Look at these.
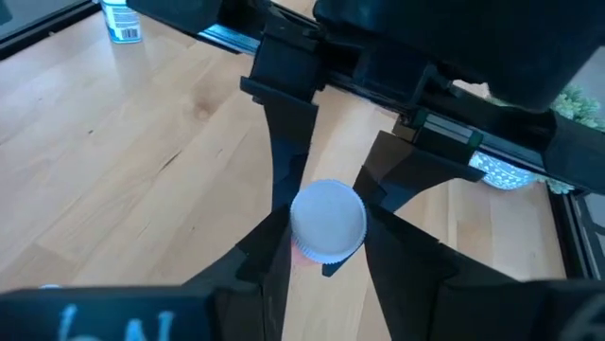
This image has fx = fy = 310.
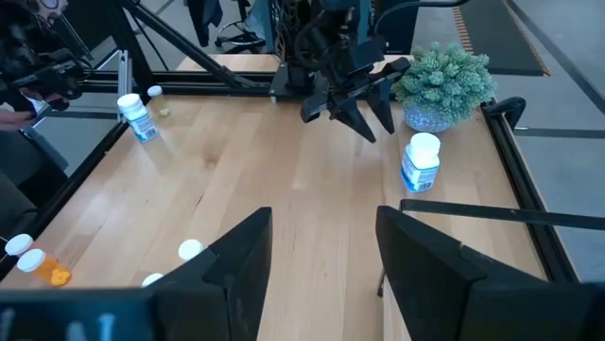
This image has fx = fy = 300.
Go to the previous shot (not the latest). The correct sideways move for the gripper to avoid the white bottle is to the right.
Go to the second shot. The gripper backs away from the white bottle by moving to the left.
